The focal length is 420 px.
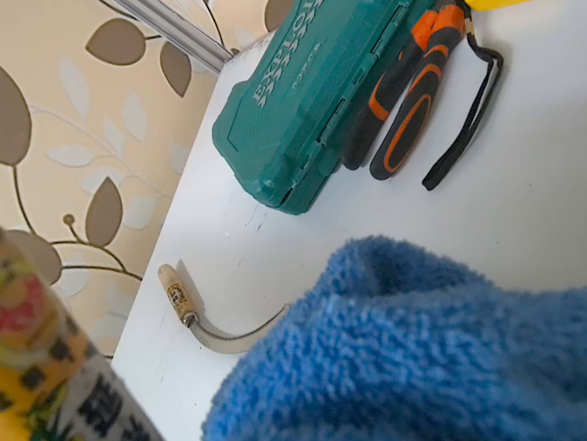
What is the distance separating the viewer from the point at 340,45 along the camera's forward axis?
339 mm

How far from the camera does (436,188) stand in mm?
280

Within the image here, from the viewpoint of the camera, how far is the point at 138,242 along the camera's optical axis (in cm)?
75.6

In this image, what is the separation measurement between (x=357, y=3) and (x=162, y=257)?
434mm

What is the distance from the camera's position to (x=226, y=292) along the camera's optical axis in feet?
1.43

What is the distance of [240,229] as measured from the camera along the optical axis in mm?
466

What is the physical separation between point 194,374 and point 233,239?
14.2cm

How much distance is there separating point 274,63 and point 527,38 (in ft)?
0.72

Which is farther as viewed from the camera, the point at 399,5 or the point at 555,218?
the point at 399,5

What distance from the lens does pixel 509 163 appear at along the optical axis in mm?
249

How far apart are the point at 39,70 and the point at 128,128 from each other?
0.15 meters

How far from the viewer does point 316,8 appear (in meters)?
0.40

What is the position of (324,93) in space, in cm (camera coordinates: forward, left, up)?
(34.3, -2.3, 9.1)

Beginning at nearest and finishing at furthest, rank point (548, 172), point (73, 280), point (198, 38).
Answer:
point (548, 172)
point (73, 280)
point (198, 38)

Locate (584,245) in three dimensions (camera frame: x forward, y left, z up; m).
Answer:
(0.204, -0.130, -0.012)

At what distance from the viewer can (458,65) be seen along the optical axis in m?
0.31

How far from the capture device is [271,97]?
40.0 centimetres

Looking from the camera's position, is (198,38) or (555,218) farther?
(198,38)

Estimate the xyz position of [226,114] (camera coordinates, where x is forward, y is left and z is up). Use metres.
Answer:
(0.471, 0.075, 0.107)

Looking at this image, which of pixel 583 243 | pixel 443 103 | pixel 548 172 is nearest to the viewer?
pixel 583 243

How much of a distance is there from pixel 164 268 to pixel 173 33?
408 mm

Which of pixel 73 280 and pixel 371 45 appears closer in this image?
pixel 371 45

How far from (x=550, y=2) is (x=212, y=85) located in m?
0.64
